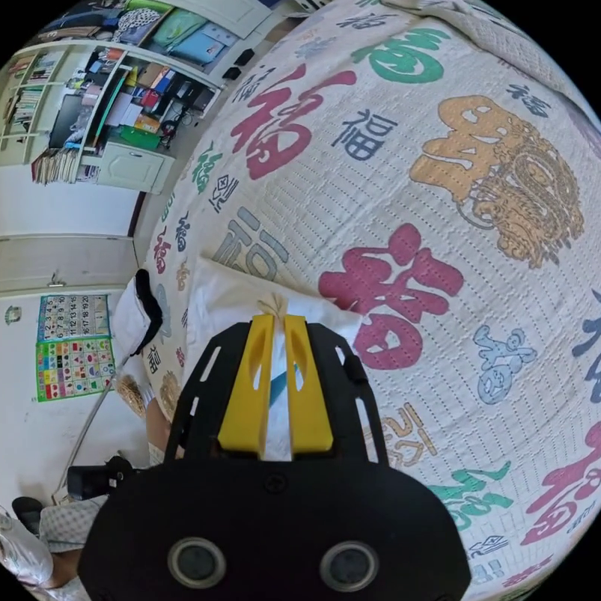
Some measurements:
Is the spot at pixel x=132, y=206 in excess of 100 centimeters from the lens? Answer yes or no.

Yes.

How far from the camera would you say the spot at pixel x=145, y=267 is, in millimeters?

Approximately 521 millimeters.

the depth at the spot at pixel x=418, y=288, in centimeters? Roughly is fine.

Approximately 16 centimeters.

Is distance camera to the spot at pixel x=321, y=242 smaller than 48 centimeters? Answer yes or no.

Yes.

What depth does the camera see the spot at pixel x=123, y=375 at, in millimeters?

Approximately 908 millimeters.

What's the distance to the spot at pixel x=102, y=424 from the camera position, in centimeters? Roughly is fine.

Approximately 81 centimeters.

